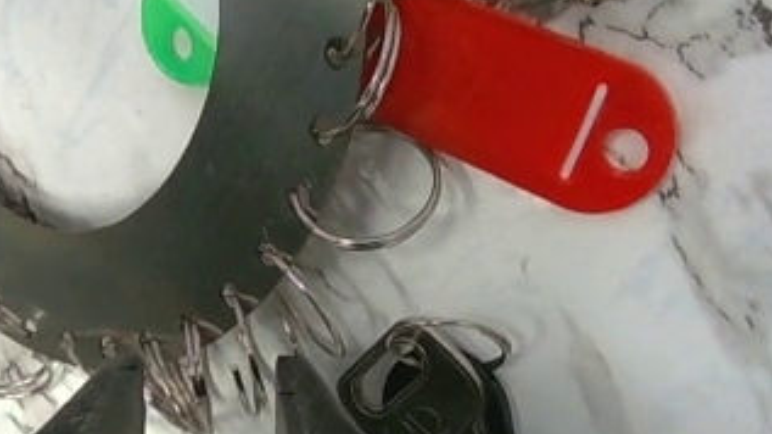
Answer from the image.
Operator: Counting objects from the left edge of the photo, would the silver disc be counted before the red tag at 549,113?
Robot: Yes.
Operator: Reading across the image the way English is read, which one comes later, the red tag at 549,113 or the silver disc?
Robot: The red tag.
